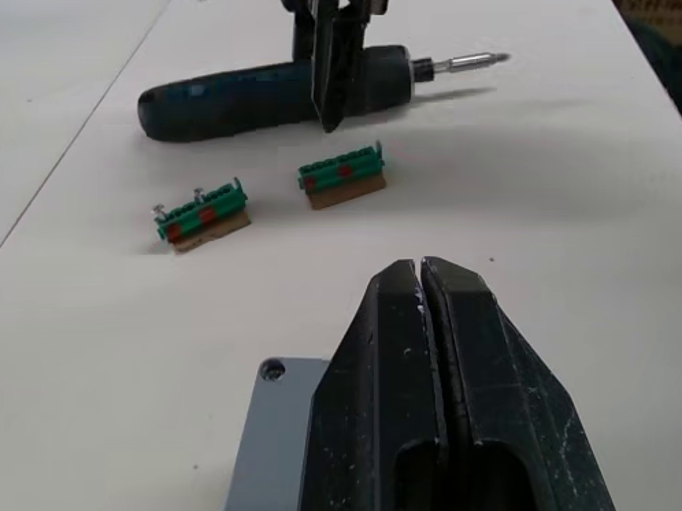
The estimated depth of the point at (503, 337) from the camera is 6.9cm.
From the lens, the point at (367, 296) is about 8.0cm away.
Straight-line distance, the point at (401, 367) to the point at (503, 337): 1.4cm.
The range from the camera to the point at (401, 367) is 6.5cm.
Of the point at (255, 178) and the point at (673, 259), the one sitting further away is the point at (255, 178).
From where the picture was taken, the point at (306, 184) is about 29.0cm away.
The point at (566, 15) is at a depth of 40.2cm.
